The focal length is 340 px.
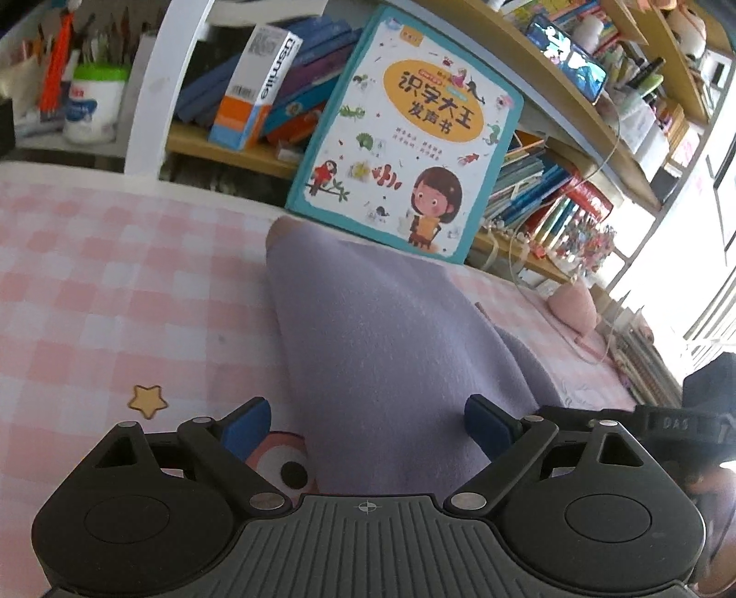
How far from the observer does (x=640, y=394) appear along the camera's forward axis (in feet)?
1.52

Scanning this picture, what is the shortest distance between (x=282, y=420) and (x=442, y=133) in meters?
0.37

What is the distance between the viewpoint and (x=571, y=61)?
32.9 centimetres

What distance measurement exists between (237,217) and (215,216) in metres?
0.02

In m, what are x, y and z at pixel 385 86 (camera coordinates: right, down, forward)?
(0.018, -0.261, 0.326)

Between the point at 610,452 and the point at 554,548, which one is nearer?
the point at 554,548

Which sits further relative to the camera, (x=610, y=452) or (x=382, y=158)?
(x=382, y=158)

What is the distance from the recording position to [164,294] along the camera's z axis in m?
0.19

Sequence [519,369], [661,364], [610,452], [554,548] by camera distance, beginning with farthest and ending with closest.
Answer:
[661,364] → [519,369] → [610,452] → [554,548]

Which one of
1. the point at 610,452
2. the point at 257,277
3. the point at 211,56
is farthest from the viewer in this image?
the point at 211,56

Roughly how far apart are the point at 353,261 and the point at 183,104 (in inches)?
13.02

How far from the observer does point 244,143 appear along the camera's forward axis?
1.075ft

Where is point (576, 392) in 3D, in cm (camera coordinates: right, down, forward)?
(25.3, 9.2, 35.8)

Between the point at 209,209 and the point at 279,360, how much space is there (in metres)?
0.18

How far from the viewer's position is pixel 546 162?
53.8 centimetres

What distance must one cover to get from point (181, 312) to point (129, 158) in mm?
223

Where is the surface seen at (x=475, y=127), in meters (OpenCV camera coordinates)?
(0.137, -0.244, 0.380)

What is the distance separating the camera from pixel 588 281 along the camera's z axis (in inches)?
27.64

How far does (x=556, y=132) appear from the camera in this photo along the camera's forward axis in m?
0.56

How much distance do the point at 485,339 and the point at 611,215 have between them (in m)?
0.73

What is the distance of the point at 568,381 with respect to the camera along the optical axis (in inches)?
14.67

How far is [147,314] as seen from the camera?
174 millimetres

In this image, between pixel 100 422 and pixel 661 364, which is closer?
pixel 100 422
